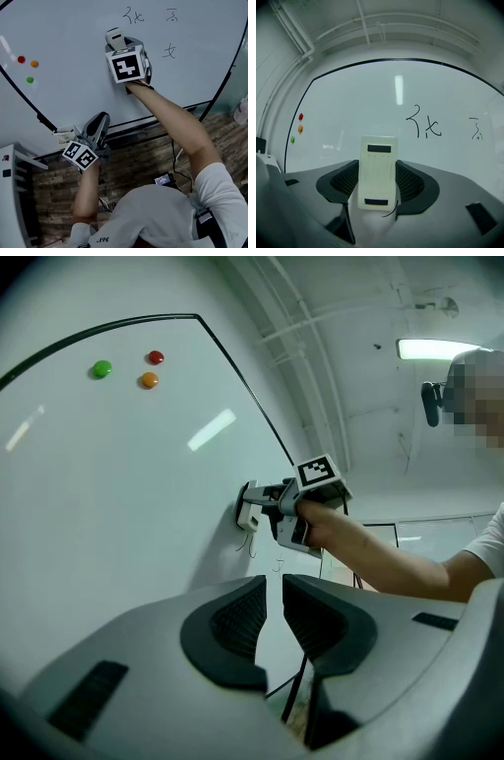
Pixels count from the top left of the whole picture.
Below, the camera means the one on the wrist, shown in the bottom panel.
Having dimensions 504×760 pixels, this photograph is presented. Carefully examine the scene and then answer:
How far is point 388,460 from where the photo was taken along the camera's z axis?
1.83 meters

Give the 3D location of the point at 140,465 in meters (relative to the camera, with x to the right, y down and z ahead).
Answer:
(-0.150, -0.056, 0.173)

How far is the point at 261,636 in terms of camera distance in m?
0.32

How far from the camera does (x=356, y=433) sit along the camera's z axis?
172.7cm

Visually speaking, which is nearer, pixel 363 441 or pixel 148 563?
pixel 148 563

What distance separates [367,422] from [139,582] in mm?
2546

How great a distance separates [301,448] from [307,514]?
1.91 meters

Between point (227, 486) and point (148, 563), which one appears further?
point (227, 486)

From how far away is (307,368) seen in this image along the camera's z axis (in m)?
1.02

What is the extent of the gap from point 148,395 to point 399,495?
265.3 cm

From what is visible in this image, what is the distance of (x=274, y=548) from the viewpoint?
1.324 ft

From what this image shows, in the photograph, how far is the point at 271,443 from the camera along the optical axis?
0.44 m

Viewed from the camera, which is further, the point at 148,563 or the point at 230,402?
the point at 230,402

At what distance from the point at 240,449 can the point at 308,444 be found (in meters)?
2.17

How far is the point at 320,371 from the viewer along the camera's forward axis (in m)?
1.23

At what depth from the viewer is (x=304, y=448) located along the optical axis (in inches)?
76.63

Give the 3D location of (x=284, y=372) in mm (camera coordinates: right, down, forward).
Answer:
(345, -1639, 1389)
